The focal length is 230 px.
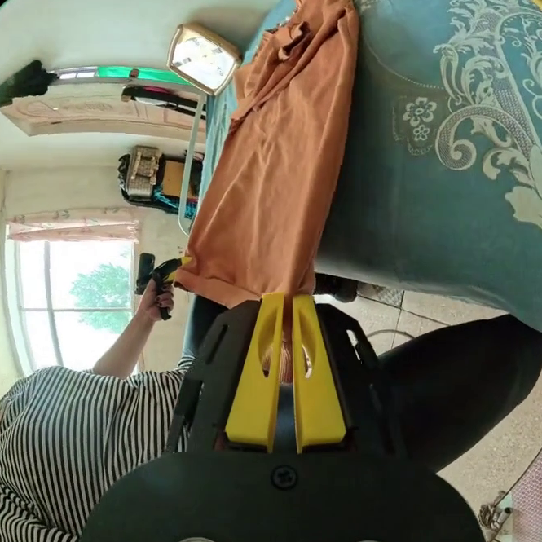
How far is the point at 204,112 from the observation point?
114.6 centimetres

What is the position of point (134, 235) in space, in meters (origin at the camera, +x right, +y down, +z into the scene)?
(-1.815, -0.505, 2.744)

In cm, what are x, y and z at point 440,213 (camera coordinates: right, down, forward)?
(13.7, -5.2, 15.4)

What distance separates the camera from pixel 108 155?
7.050 feet

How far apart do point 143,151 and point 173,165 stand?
377mm

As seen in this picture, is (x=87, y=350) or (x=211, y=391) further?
(x=87, y=350)

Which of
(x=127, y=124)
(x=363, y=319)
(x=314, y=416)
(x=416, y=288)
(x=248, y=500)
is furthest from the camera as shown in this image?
(x=127, y=124)

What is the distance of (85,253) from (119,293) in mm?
771

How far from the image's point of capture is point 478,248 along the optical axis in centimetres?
12.5

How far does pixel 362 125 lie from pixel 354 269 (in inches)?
7.13

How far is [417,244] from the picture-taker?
0.177 meters

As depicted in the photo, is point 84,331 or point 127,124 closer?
point 127,124

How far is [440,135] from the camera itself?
0.152 m

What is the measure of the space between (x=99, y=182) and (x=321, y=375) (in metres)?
3.524

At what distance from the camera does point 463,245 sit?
13.7 centimetres

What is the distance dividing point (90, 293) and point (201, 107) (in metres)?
3.083

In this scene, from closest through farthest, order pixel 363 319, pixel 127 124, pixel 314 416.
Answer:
pixel 314 416
pixel 363 319
pixel 127 124

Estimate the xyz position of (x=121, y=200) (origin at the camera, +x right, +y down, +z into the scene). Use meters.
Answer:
(-1.984, -0.977, 2.629)

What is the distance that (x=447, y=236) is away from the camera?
0.488ft

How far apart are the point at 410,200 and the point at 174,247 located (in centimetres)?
323.3

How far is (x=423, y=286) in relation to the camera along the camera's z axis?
0.194 m

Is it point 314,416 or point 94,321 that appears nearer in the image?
point 314,416

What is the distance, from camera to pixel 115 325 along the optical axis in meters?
3.060
